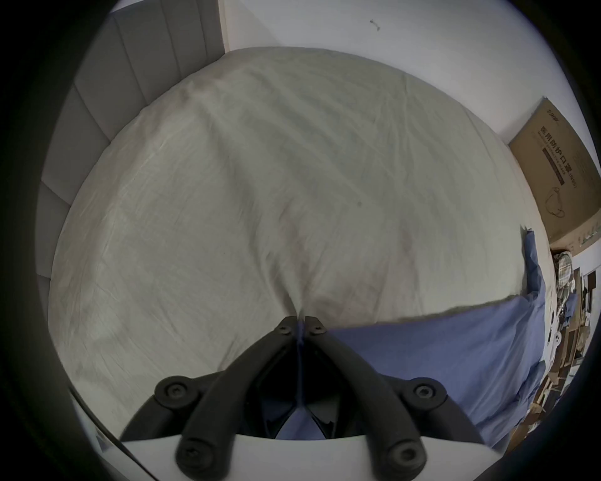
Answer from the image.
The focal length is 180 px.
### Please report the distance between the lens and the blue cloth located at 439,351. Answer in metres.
approximately 0.111m

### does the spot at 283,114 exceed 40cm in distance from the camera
no

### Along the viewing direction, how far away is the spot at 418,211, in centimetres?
approximately 15.2cm

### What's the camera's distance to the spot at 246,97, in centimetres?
approximately 20.9cm

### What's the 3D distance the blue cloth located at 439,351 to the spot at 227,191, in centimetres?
approximately 24.6cm

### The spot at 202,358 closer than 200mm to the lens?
yes

